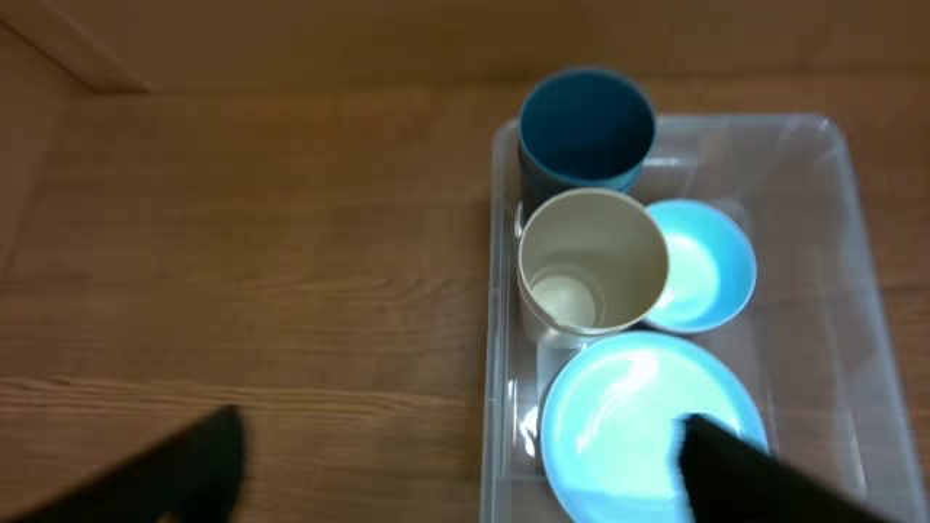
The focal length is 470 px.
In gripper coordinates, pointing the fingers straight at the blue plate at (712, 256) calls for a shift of 236 mm to the right and 120 mm down.
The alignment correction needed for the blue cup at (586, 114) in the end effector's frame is 90 mm to the right and 17 mm up.
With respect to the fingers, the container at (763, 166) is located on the right.
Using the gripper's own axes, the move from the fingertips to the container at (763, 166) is 272 mm to the right, 37 mm down and 354 mm forward.
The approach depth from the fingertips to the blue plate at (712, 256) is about 336 mm.
